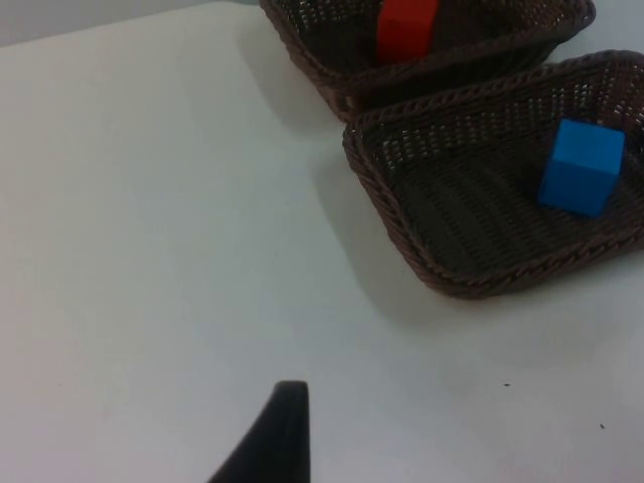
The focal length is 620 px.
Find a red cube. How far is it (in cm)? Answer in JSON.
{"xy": [406, 27], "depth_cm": 57.9}
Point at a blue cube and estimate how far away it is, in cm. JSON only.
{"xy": [581, 167], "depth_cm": 46.6}
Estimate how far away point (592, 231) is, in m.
0.491
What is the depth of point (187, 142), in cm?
57.7
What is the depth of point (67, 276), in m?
0.482
